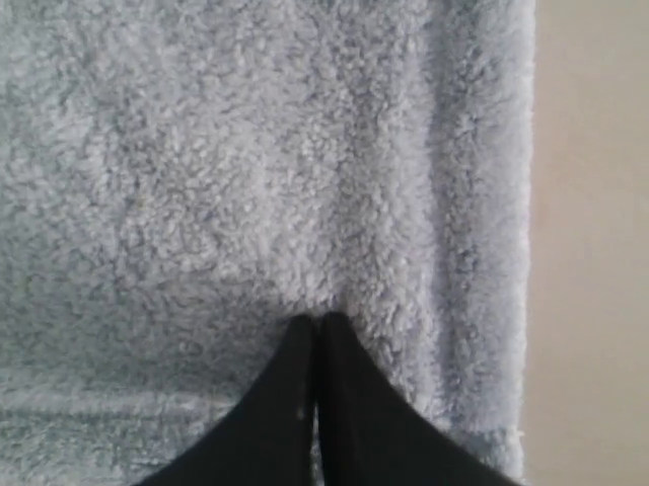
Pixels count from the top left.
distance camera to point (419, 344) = 11.7 cm
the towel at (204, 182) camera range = 11.0 cm
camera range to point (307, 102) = 11.1 cm
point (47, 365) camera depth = 12.1 cm
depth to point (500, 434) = 12.3 cm
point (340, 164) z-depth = 11.3 cm
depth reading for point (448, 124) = 10.9 cm
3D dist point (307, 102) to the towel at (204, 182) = 2.9 cm
